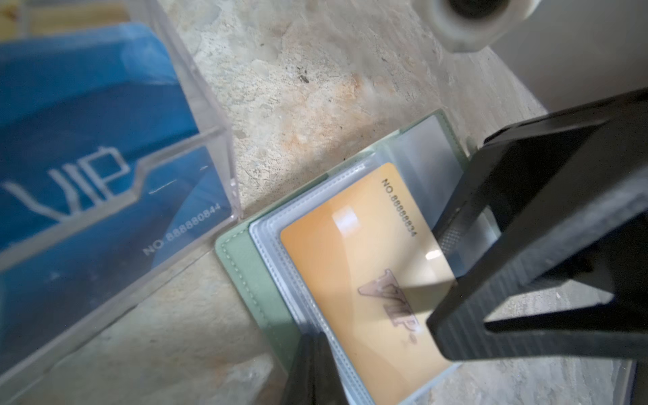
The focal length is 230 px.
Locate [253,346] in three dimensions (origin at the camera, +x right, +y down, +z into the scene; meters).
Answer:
(-0.023, 0.049, 0.091)

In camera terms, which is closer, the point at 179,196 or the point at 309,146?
the point at 179,196

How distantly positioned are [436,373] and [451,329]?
3.1 cm

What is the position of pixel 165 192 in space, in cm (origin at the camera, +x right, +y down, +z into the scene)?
(-4.5, -0.7, 6.9)

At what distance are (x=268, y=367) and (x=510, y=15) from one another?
142mm

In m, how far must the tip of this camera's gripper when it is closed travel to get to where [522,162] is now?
0.115

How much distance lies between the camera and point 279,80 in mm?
132

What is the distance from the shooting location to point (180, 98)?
0.063 m

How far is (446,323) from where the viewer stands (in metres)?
0.072

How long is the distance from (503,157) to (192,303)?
0.137 metres

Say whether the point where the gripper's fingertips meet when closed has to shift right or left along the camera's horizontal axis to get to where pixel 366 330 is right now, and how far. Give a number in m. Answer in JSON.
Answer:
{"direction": "right", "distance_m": 0.022}

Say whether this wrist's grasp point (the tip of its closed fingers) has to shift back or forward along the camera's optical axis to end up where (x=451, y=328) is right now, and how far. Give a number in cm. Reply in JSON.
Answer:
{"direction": "back", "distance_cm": 2.2}

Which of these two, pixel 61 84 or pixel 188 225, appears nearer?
pixel 61 84

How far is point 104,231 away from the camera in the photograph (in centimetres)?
6.2

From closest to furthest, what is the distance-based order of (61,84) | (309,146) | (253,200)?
(61,84)
(253,200)
(309,146)

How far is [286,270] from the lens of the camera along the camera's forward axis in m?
0.091

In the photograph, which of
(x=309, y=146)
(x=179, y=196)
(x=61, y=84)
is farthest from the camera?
(x=309, y=146)

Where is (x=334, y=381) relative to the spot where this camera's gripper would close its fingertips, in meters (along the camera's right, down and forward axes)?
(0.008, -0.005, -0.027)

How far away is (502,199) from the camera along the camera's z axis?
98 millimetres

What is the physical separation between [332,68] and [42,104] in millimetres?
150

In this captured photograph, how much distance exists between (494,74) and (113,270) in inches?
16.78

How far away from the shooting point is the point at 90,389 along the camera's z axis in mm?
68

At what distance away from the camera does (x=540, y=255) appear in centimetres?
6.3

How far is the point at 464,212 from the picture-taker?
9.5 centimetres

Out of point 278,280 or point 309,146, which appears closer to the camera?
point 278,280

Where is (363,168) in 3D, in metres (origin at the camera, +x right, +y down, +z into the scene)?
(0.022, -0.019, 0.099)

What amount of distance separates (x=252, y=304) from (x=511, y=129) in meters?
0.144
